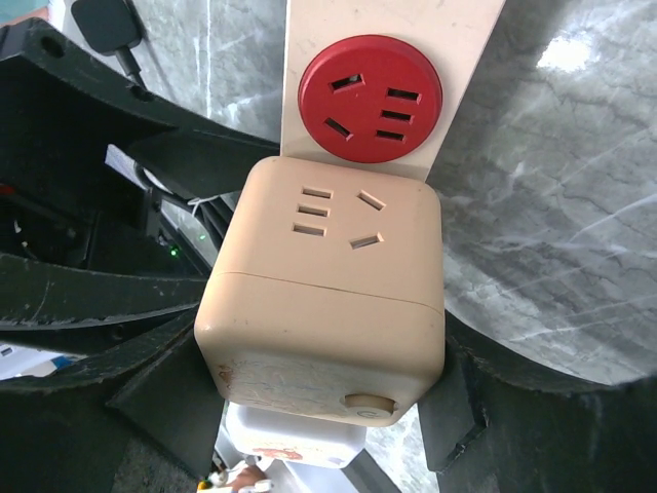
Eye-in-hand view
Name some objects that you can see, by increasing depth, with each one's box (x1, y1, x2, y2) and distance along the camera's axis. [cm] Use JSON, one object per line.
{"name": "beige power strip", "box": [281, 0, 504, 181], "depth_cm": 8.8}
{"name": "white plastic box", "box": [226, 403, 366, 468], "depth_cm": 15.2}

